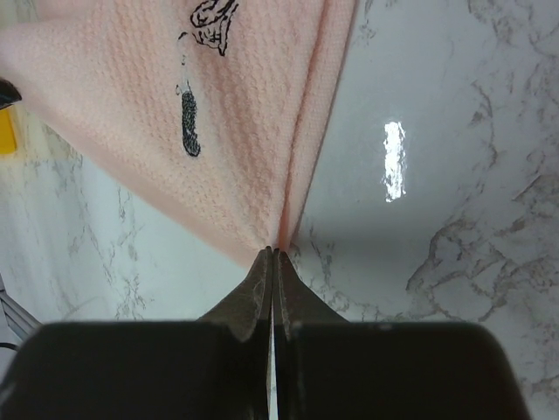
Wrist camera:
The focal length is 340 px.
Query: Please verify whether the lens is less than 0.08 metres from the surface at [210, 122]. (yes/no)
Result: No.
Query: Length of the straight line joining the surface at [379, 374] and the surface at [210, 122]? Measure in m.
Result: Around 0.137 metres, point to point.
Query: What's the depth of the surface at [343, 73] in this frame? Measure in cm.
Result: Around 11.9 centimetres.
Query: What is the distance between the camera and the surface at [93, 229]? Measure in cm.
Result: 29.2 centimetres from the camera.
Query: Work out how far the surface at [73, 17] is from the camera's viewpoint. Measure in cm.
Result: Roughly 20.3 centimetres.
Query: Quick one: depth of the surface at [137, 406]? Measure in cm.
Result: 2.9 centimetres.
